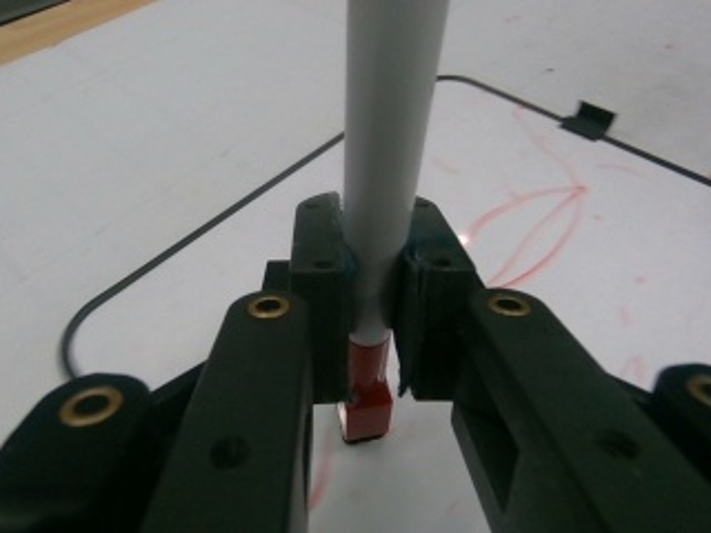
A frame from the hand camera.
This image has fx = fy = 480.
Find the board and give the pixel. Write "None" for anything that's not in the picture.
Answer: (645, 256)
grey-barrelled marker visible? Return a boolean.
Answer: true
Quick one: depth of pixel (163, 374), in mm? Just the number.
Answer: 137
